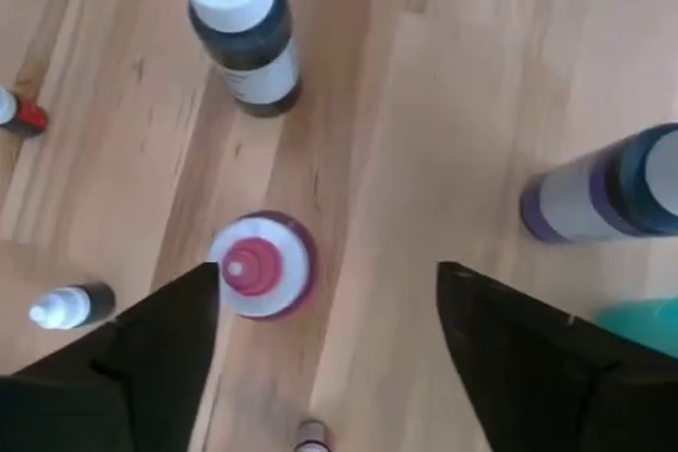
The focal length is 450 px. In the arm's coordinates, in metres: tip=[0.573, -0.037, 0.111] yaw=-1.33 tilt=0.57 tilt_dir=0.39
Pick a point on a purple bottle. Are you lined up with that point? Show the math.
Purple bottle: at (632, 179)
Going straight down, the gripper lands at: (332, 287)
Offset right in the image ≈ 0.091 m
Offset up in the image ≈ 0.031 m
Image right, in the arm's axes = (cos(yaw), sin(yaw)) = (cos(-1.33), sin(-1.33)) = (0.238, -0.971)
Image up, in the arm's axes = (-sin(yaw), cos(yaw)) = (0.971, 0.238)
Move = offset right · image right + offset up · image up = 0.091 · (0.238, -0.971) + 0.031 · (0.971, 0.238) = (0.052, -0.081) m
New position = tip + move = (0.573, -0.037) + (0.052, -0.081) = (0.625, -0.118) m
Length of the move = √(0.052² + (-0.081)²) = 0.096 m
Lined up (within 0.02 m)? 0.096 ≥ 0.02, so no
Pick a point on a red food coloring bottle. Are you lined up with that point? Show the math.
Red food coloring bottle: at (260, 264)
Going straight down, the gripper lands at: (332, 287)
Offset right in the image ≈ -0.018 m
Offset up in the image ≈ 0.005 m
Image right, in the arm's axes = (cos(yaw), sin(yaw)) = (cos(-1.33), sin(-1.33)) = (0.238, -0.971)
Image up, in the arm's axes = (-sin(yaw), cos(yaw)) = (0.971, 0.238)
Move = offset right · image right + offset up · image up = -0.018 · (0.238, -0.971) + 0.005 · (0.971, 0.238) = (0.001, 0.019) m
New position = tip + move = (0.573, -0.037) + (0.001, 0.019) = (0.574, -0.018) m
Length of the move = √(0.001² + 0.019²) = 0.019 m
Lined up (within 0.02 m)? 0.019 < 0.02, so yes
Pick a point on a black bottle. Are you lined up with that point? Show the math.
Black bottle: at (242, 27)
Going straight down, the gripper lands at: (332, 287)
Offset right in the image ≈ -0.028 m
Offset up in the image ≈ 0.080 m
Image right, in the arm's axes = (cos(yaw), sin(yaw)) = (cos(-1.33), sin(-1.33)) = (0.238, -0.971)
Image up, in the arm's axes = (-sin(yaw), cos(yaw)) = (0.971, 0.238)
Move = offset right · image right + offset up · image up = -0.028 · (0.238, -0.971) + 0.080 · (0.971, 0.238) = (0.071, 0.046) m
New position = tip + move = (0.573, -0.037) + (0.071, 0.046) = (0.644, 0.009) m
Length of the move = √(0.071² + 0.046²) = 0.085 m
Lined up (within 0.02 m)? 0.085 ≥ 0.02, so no
